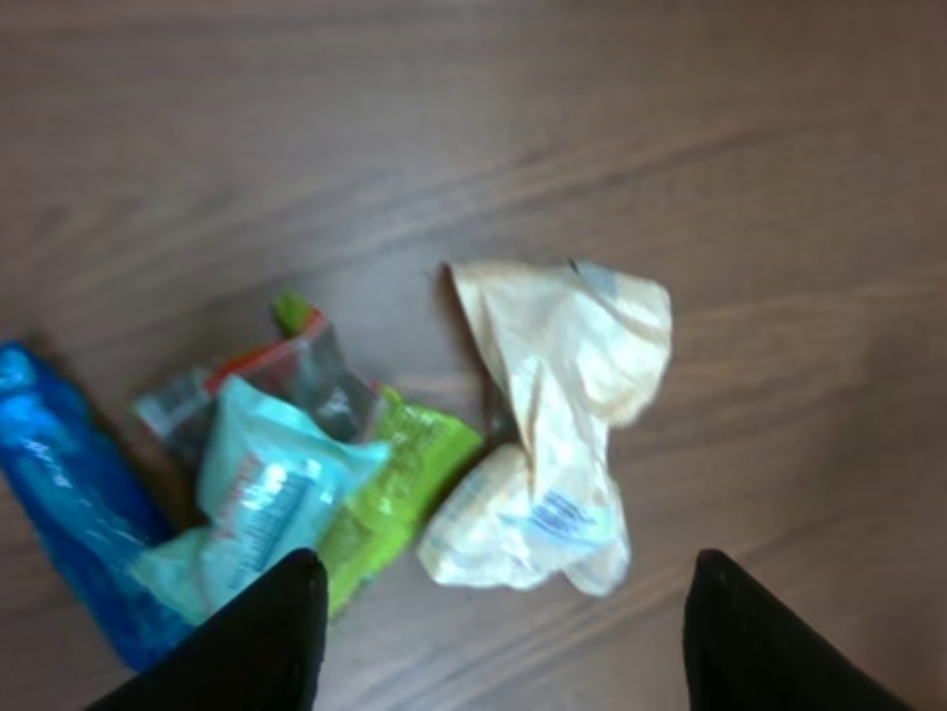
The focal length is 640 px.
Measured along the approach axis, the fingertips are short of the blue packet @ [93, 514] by 16.4 cm.
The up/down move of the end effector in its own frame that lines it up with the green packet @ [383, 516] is 15.6 cm down.
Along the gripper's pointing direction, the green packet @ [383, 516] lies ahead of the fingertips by 20.0 cm.
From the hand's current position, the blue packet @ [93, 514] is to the left.
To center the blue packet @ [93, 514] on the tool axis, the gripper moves 18.9 cm to the left and 12.5 cm down.
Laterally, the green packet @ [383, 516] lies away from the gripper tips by 6.1 cm to the left.
